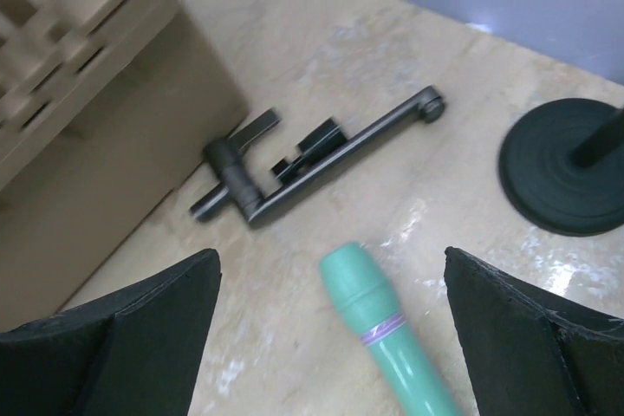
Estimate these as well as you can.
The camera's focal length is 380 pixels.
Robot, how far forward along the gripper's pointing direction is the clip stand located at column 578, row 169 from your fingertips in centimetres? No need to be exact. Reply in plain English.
About 13 cm along the axis.
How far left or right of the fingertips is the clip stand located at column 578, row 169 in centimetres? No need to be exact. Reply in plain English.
19 cm to the right, more or less.
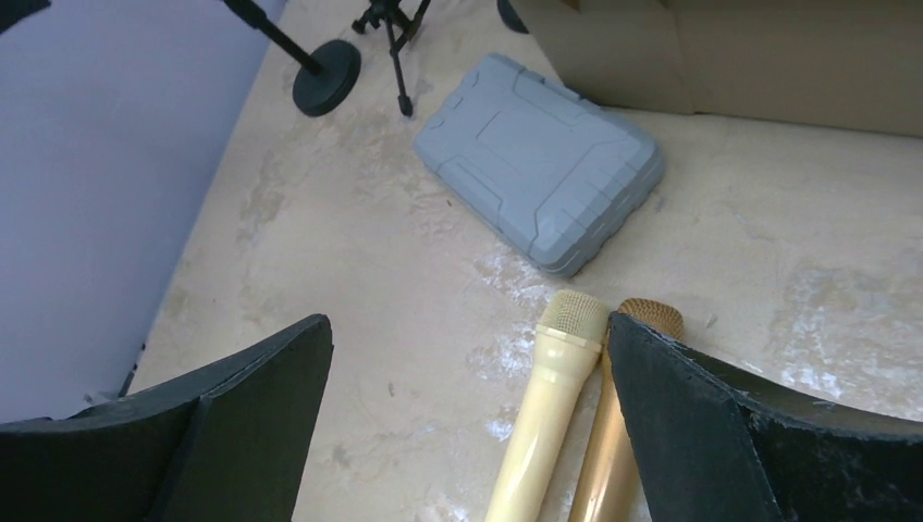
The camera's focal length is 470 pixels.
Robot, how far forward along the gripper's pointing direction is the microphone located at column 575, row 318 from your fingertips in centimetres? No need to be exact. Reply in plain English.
About 10 cm along the axis.
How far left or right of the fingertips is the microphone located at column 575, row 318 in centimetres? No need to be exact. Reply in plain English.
7 cm to the right, more or less.
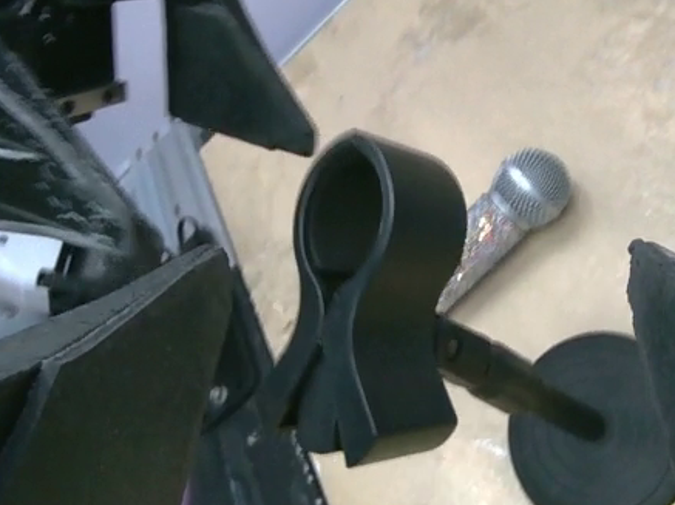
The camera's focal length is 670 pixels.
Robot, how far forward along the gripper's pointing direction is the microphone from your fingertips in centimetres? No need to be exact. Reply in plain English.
About 20 cm along the axis.
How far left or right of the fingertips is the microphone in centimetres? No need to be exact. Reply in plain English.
6 cm to the right, more or less.
